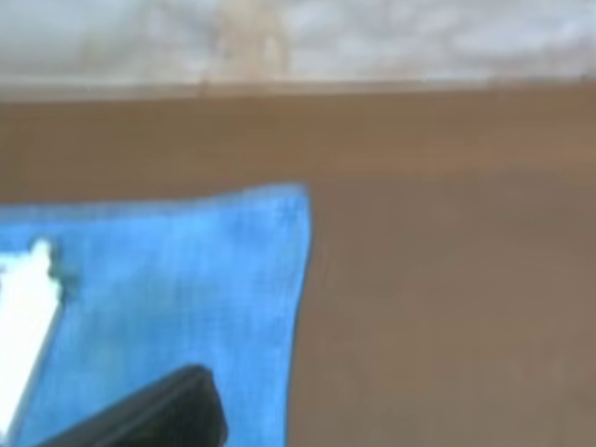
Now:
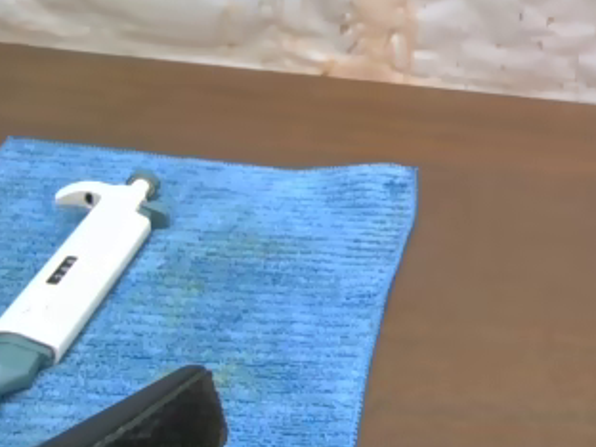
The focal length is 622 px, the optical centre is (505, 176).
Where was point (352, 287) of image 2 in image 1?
[263, 319]
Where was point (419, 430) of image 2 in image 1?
[335, 440]
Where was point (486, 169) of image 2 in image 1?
[372, 172]
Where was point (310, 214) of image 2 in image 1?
[213, 250]
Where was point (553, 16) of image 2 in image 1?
[420, 6]
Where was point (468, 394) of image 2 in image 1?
[373, 400]
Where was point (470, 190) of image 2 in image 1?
[360, 198]
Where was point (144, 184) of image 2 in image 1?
[45, 246]
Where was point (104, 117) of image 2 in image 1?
out of view
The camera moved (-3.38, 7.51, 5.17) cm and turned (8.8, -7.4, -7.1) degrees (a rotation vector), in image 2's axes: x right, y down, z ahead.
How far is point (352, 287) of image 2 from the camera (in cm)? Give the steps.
In image 1: (263, 319)
Lens distortion: small
Without the rotation = (263, 319) rotated by (-8.8, 7.4, 7.1) degrees = (322, 388)
Shift in y = 388 - 287 = 101 px
Pixels from centre = 388 - 176 = 212 px
Depth = (focal length × move down - pixels from centre × move ahead) / shift = (622 × 7.51 - 212 × 5.17) / 101 = (4671.22 - 1096.04) / 101 = 3575.18 / 101 = 35.4 cm
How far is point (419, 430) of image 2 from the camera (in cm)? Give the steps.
In image 1: (335, 440)
Lens distortion: small
Without the rotation = (335, 440) rotated by (-8.8, 7.4, 7.1) degrees = (371, 531)
Shift in y = 531 - 430 = 101 px
Pixels from centre = 531 - 176 = 355 px
Depth = (focal length × move down - pixels from centre × move ahead) / shift = (622 × 7.51 - 355 × 5.17) / 101 = (4671.22 - 1835.35) / 101 = 2835.87 / 101 = 28.1 cm
